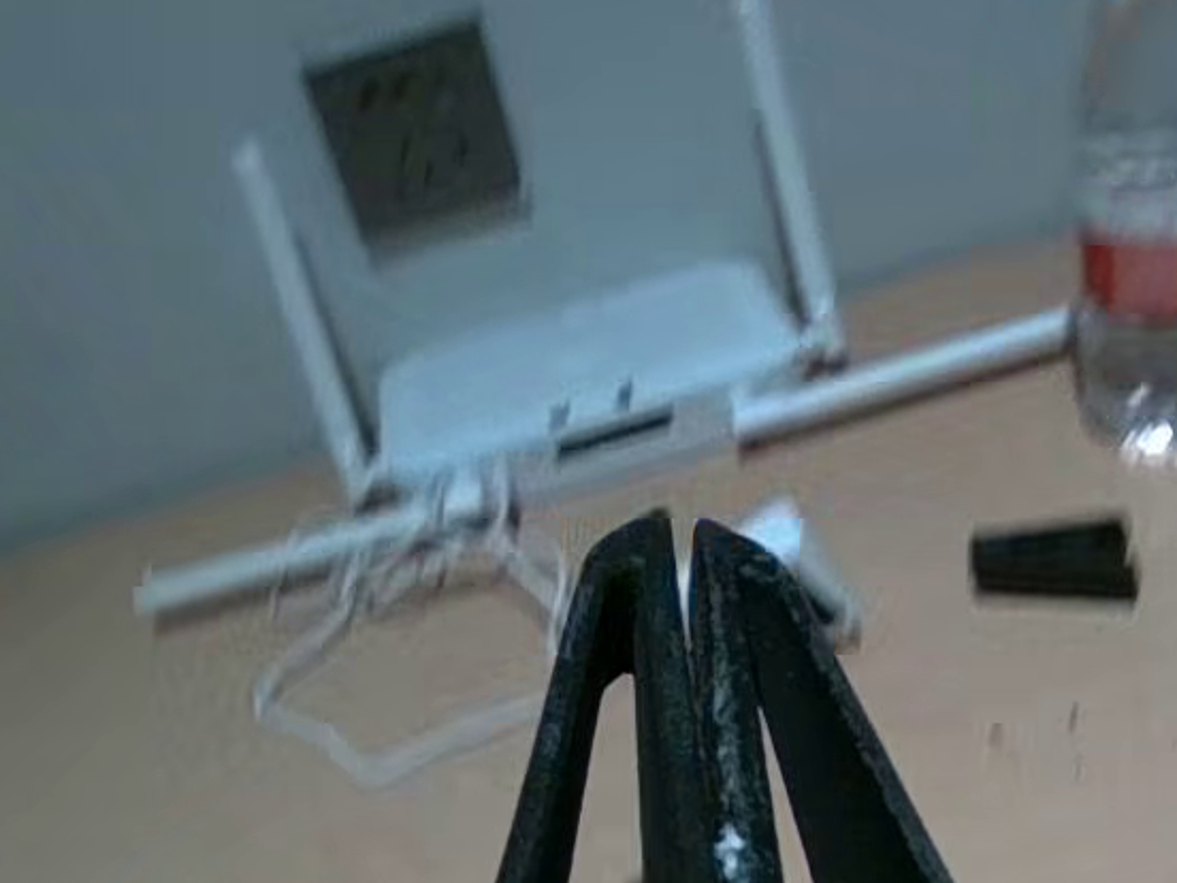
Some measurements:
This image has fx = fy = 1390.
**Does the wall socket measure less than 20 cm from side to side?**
Yes.

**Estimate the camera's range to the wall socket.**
Roughly 70.3 cm.

